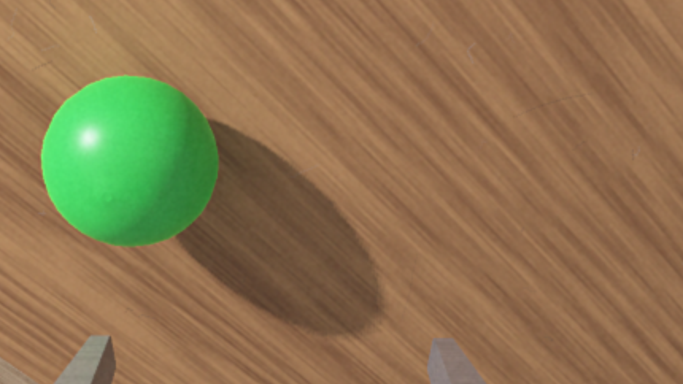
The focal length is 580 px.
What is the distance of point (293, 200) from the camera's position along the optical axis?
0.751 ft

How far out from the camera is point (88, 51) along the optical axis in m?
0.200

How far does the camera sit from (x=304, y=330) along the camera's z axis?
255 mm

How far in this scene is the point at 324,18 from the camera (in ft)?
0.661

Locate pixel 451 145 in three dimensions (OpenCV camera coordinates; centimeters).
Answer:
(4.1, -1.8, 22.3)

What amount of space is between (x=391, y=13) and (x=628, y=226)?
0.127 metres

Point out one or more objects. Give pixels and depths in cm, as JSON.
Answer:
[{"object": "ball", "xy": [129, 161], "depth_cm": 16.2}]

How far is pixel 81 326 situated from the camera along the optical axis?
24.8cm

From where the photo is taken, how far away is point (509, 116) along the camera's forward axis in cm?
22.0

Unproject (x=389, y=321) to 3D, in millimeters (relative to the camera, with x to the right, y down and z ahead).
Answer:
(20, 56, 255)

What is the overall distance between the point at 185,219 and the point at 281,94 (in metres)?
0.061

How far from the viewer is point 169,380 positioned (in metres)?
0.262

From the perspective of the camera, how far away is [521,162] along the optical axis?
8.98 inches
